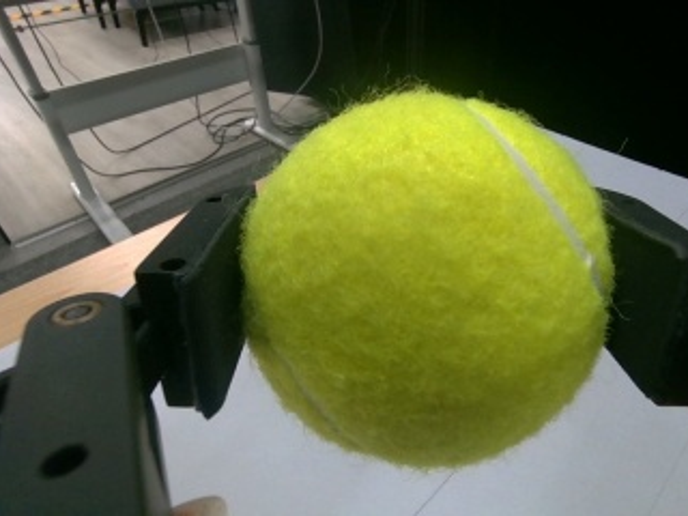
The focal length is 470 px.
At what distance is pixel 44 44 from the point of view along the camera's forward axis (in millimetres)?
3327

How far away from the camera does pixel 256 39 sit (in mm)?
1968

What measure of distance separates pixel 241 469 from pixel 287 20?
1.928 meters

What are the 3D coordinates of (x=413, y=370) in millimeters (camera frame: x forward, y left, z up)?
(70, -11, -17)

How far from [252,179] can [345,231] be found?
1.835 meters

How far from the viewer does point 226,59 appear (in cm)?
184.8

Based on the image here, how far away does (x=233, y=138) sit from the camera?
2109 millimetres

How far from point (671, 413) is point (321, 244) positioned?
32.6 centimetres

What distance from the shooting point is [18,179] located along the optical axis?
6.261 feet

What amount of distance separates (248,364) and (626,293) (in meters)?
0.292

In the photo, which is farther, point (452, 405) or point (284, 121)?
point (284, 121)

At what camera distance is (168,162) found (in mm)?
1965

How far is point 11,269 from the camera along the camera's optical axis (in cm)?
148.0

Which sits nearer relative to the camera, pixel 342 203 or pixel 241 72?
pixel 342 203

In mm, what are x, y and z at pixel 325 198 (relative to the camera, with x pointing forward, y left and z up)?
(72, 3, 9)

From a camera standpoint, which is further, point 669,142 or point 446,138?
point 669,142

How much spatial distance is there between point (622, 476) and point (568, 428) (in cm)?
3.8

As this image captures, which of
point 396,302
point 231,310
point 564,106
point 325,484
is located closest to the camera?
point 396,302

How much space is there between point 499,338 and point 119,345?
5.4cm

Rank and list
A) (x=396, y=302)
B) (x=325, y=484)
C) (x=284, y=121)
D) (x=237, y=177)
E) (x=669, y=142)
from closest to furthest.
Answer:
(x=396, y=302), (x=325, y=484), (x=669, y=142), (x=237, y=177), (x=284, y=121)

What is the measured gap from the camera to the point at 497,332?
67 millimetres

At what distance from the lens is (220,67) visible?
1.849 metres

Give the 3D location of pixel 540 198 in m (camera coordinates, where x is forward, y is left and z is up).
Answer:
(0.069, -0.030, 0.009)
